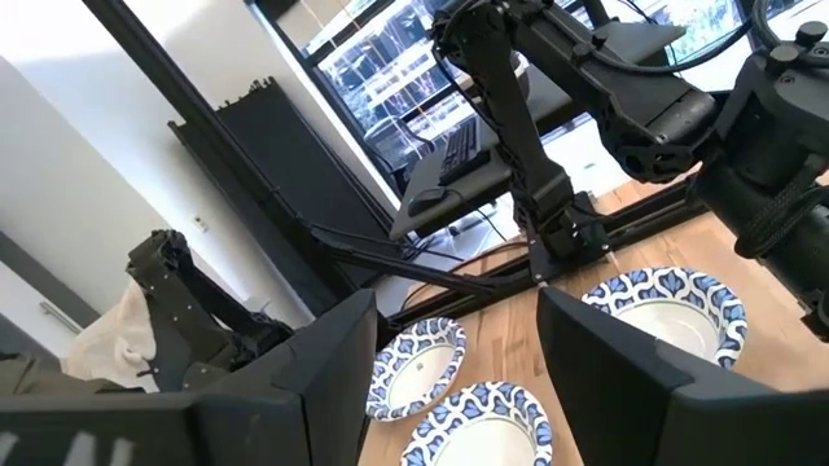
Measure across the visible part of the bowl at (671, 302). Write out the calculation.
Real span ≈ 15.1 cm
Opposite edges: (619, 276), (745, 336)
Span in pixels = √((745 - 619)² + (336 - 276)²) = 140 px
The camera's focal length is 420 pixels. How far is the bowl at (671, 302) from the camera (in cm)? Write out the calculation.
Distance from the camera = focal length × real span / span in pixels = 420 × 15.1 / 140 = 45.3 cm
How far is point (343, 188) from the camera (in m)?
3.263
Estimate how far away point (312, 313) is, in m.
3.235
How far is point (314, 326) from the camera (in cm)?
8.1
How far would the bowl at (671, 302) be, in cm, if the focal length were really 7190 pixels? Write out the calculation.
Distance from the camera = focal length × real span / span in pixels = 7190 × 15.1 / 140 = 775.5 cm
